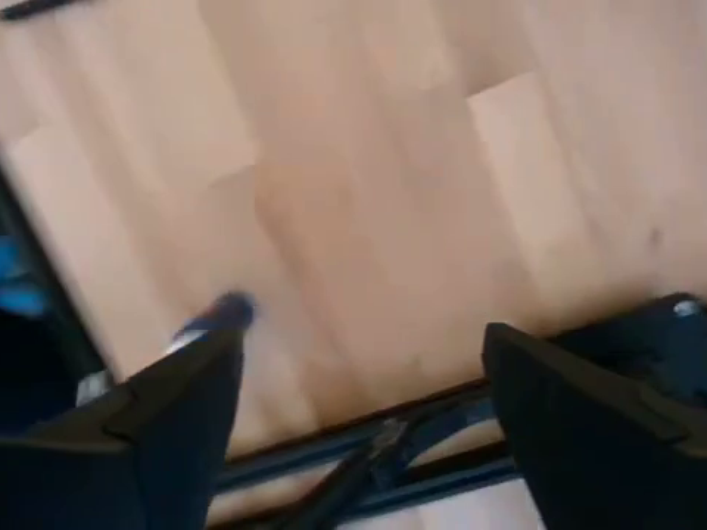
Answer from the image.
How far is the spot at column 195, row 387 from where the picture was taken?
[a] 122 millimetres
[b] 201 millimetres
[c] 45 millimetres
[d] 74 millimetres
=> d
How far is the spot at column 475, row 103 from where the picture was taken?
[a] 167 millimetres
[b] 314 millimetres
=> b
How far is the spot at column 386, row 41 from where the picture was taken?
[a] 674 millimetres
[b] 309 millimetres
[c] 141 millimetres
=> b
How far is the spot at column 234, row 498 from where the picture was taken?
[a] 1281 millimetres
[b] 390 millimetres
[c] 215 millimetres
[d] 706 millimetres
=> b
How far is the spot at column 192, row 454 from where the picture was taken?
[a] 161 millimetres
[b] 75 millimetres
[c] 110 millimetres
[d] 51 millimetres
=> b
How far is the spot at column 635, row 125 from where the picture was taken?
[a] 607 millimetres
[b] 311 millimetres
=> b
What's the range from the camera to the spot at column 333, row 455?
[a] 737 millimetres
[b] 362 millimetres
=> b
